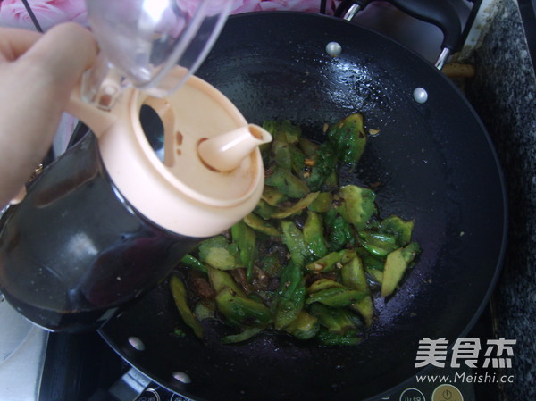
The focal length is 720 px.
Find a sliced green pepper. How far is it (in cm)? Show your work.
Pixel: (289, 296)
Edge pixels: (283, 328), (296, 264)
Apparent size = sqrt((296 - 283)^2 + (328 - 264)^2) = 65 px
Real size: about 4.7 cm
Distance from the camera = focal length * real size / apparent size = 720 * 4.7 / 65 = 52.1 cm
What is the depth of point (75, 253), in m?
0.36
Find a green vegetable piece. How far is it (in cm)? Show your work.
Pixel: (360, 285)
Edge pixels: (350, 260), (370, 324)
Apparent size = sqrt((370 - 350)^2 + (324 - 260)^2) = 67 px
Real size: about 5.1 cm
Distance from the camera = focal length * real size / apparent size = 720 * 5.1 / 67 = 54.8 cm
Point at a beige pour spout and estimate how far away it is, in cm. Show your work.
Pixel: (231, 147)
Edge pixels: (202, 160), (268, 132)
Apparent size = sqrt((268 - 202)^2 + (160 - 132)^2) = 72 px
Real size: about 3.4 cm
Distance from the camera = focal length * real size / apparent size = 720 * 3.4 / 72 = 34.0 cm
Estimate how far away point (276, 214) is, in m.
0.55
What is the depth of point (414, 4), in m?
0.53
